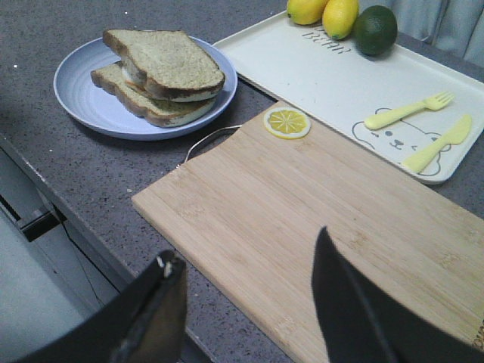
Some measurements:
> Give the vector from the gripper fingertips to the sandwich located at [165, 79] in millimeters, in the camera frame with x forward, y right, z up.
(306, -87, 138)
